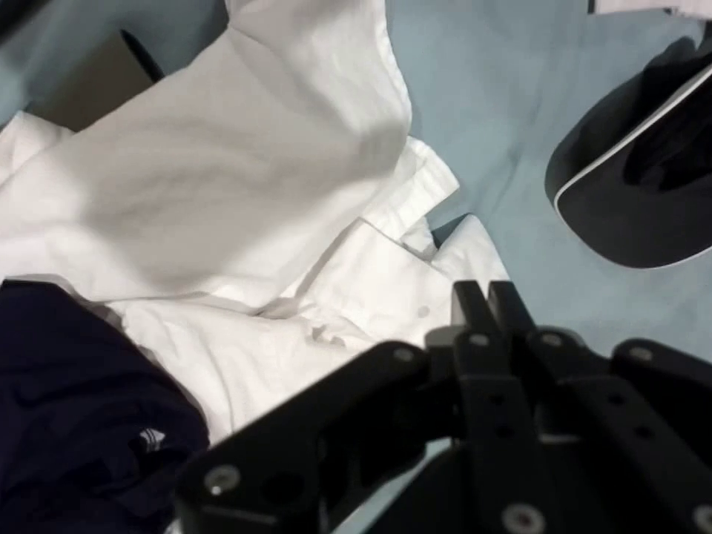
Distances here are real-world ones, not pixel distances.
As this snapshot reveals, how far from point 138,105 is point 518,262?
300 mm

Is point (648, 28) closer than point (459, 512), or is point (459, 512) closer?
point (459, 512)

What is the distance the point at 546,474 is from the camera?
7.7cm

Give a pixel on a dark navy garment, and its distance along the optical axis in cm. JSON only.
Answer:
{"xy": [47, 416], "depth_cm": 34.9}

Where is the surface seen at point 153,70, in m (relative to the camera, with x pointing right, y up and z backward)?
(-0.130, 0.127, -0.361)

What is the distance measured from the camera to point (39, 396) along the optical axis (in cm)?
34.8

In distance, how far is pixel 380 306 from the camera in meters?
0.394

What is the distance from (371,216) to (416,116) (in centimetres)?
7.8

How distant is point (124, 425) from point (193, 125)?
0.200 m

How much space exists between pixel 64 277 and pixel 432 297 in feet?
0.811

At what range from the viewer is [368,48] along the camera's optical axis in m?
0.356

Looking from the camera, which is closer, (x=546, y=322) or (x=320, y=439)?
(x=320, y=439)

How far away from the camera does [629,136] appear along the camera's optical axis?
370 mm

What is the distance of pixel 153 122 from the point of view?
34.8cm

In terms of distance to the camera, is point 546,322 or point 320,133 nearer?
point 320,133

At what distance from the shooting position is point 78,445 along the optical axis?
1.165 ft

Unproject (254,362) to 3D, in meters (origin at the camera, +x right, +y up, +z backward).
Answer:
(-0.069, -0.065, -0.377)

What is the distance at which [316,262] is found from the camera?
389 mm
